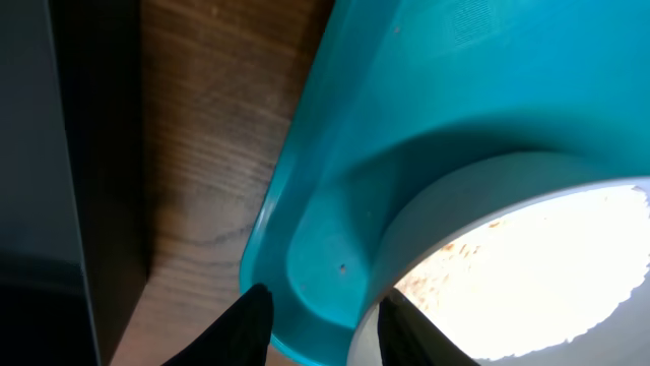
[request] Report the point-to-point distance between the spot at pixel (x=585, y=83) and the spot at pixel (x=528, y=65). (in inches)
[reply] 0.7 inches
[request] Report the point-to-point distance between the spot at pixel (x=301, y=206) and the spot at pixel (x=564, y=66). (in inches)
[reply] 3.7 inches
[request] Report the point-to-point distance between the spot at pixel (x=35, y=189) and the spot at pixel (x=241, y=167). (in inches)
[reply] 3.3 inches
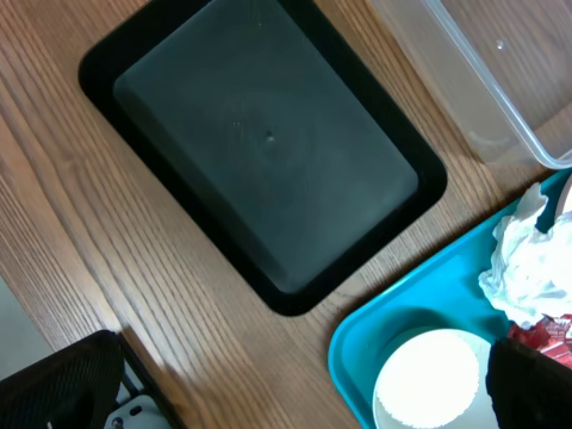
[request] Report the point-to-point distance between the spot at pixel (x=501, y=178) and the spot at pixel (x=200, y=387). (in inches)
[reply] 13.4 inches
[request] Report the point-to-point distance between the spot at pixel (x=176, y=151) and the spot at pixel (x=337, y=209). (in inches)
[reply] 6.0 inches
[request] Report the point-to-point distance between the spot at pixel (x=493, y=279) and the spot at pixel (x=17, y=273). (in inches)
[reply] 16.7 inches
